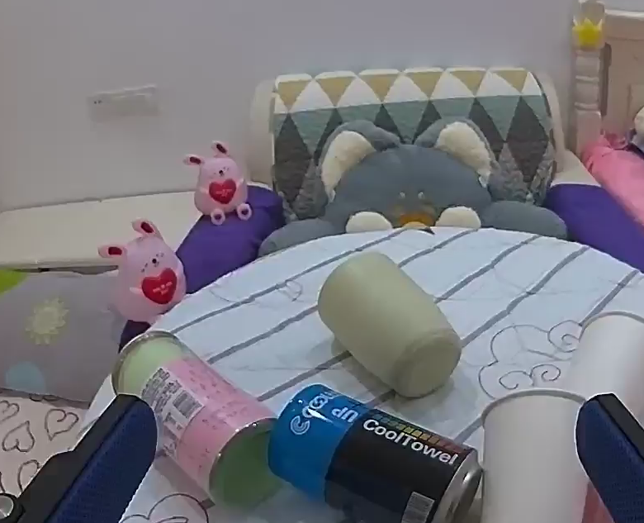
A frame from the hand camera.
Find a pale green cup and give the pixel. column 387, row 325
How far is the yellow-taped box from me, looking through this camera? I don't see the yellow-taped box anywhere in the frame.
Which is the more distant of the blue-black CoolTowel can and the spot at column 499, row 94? The spot at column 499, row 94
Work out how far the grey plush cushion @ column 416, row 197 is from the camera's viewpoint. 1004 mm
